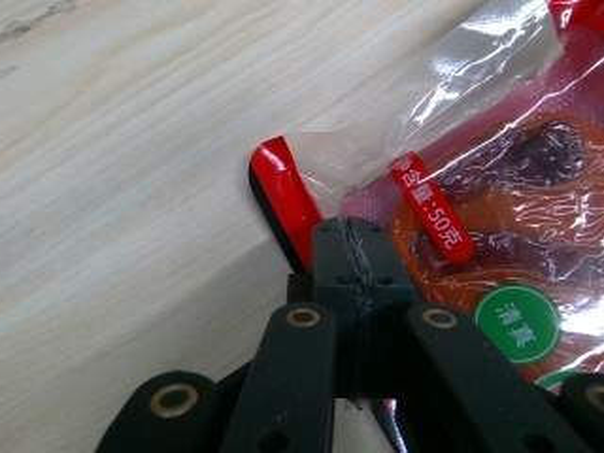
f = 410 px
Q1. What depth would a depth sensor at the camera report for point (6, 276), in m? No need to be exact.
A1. 0.11 m.

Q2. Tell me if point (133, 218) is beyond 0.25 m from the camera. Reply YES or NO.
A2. NO.

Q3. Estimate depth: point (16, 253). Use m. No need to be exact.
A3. 0.11 m.

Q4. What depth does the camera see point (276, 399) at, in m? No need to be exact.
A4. 0.05 m.

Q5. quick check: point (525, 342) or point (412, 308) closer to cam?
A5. Point (412, 308).

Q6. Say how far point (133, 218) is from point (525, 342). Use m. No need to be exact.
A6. 0.11 m.

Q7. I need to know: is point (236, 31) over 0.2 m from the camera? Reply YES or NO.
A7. NO.

